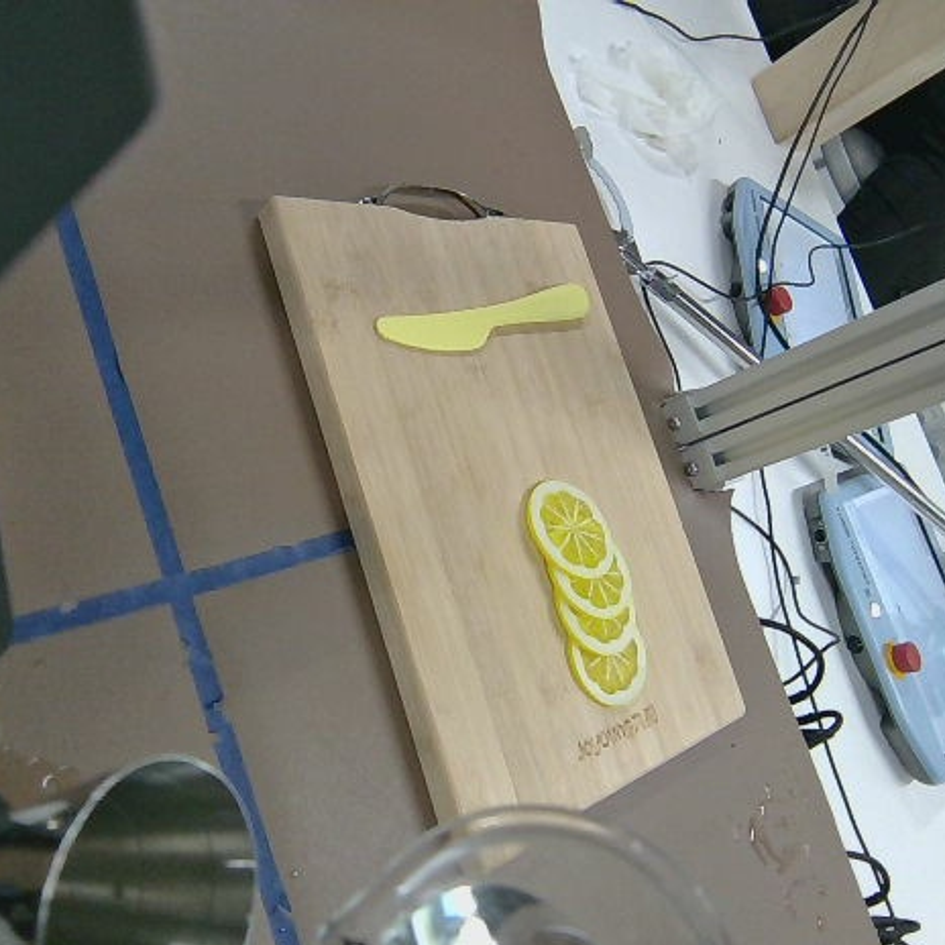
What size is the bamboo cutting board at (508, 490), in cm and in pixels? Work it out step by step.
Actual size ≈ 32.1 cm
Edge pixels: (427, 219), (600, 796)
Size in pixels = √((600 − 427)² + (796 − 219)²) = 602 px
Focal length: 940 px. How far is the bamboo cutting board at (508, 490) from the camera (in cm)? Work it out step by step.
Distance from the camera = focal length × actual size ÷ size in pixels = 940 × 32.1 ÷ 602 = 50.1 cm
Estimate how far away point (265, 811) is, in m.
0.38
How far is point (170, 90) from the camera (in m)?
0.46
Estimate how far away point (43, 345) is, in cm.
37.7
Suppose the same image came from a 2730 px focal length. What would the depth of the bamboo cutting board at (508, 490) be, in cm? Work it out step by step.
Distance from the camera = focal length × actual size ÷ size in pixels = 2730 × 32.1 ÷ 602 = 145.6 cm
